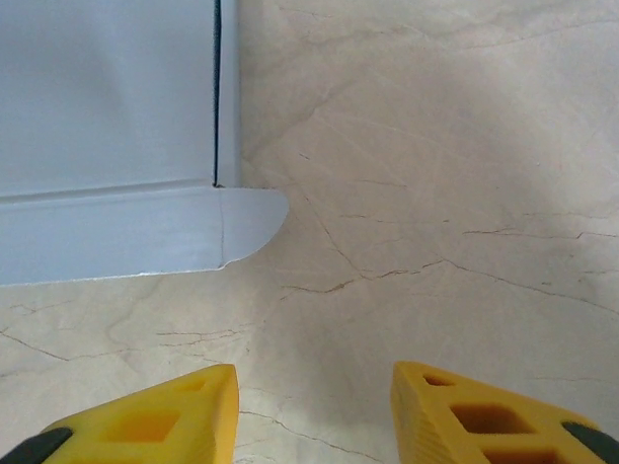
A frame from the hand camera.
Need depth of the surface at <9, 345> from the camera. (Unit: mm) 156 mm
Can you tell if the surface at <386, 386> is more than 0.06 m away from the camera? Yes
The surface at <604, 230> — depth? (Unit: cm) 17.2 cm
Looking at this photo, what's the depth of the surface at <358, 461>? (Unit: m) 0.145 m
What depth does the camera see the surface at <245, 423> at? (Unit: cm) 14.8 cm
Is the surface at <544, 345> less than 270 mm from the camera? Yes
